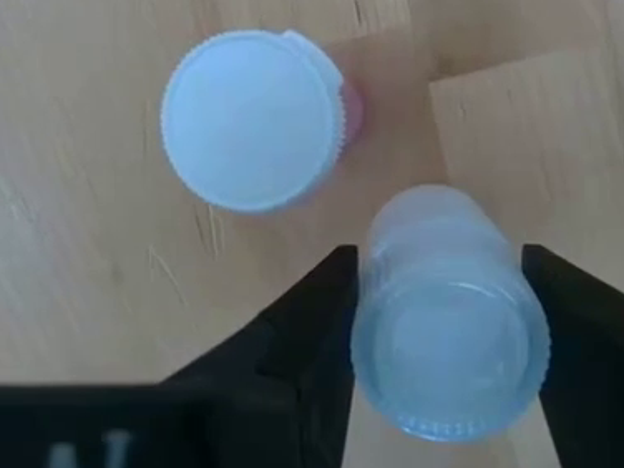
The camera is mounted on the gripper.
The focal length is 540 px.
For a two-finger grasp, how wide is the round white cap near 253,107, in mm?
27 mm
